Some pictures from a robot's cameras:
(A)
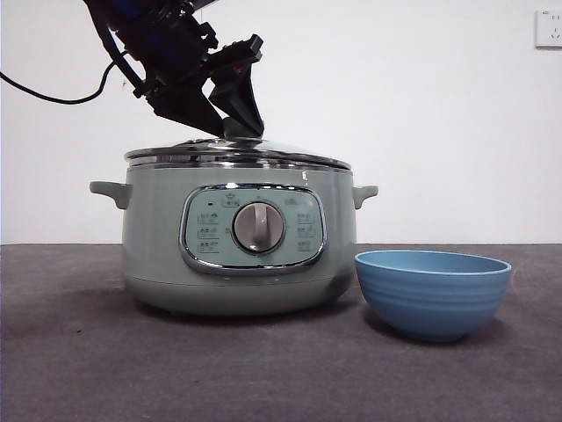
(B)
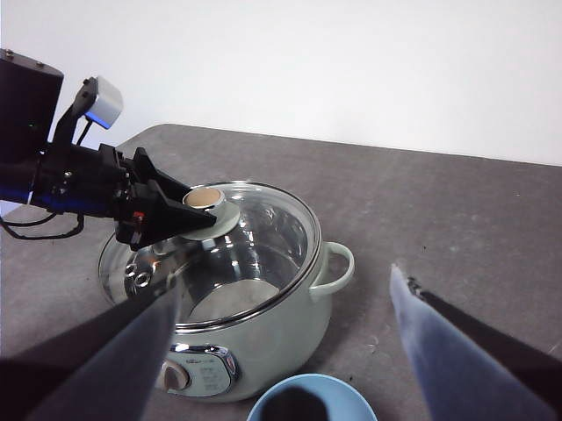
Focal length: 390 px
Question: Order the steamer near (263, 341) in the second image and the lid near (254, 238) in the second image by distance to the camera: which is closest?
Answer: the steamer

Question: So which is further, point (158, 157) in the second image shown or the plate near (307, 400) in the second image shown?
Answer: point (158, 157) in the second image shown

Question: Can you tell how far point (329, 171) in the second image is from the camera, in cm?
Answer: ~77.9 cm

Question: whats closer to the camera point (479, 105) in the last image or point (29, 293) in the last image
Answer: point (29, 293) in the last image

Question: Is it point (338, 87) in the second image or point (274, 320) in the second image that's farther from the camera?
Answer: point (338, 87) in the second image

